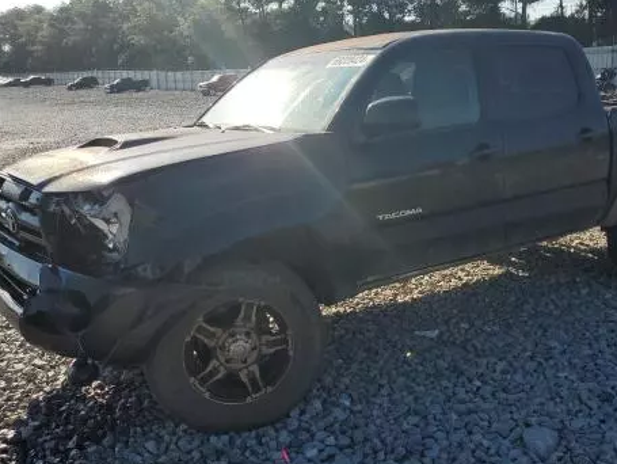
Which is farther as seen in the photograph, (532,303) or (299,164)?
(532,303)

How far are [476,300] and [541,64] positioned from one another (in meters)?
1.87

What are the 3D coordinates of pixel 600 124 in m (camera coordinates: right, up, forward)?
(2.19, 0.81, 4.89)

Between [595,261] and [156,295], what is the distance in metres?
4.40

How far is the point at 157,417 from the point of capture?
378 centimetres

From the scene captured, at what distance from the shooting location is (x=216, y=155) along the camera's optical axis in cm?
346

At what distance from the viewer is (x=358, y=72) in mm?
4024

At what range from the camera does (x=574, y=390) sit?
3750 mm

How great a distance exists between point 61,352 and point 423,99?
103 inches

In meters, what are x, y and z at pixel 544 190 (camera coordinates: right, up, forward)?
(1.67, 0.29, 4.62)

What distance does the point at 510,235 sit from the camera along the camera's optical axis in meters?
4.50

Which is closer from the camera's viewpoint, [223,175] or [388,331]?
[223,175]

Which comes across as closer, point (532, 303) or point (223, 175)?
point (223, 175)

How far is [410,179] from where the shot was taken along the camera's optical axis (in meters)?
3.98

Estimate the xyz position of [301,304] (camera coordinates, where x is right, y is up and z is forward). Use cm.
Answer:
(-4, -39, 359)

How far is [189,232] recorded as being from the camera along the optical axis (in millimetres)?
3243

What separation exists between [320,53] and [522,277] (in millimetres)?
2669

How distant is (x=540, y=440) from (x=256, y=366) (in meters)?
1.49

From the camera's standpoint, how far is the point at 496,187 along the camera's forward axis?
14.3 feet

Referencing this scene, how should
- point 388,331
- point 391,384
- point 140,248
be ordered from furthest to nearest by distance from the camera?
point 388,331 → point 391,384 → point 140,248

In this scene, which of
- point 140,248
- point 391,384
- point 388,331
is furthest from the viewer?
point 388,331

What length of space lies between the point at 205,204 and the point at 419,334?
2.05 meters

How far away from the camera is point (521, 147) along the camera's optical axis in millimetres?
4467
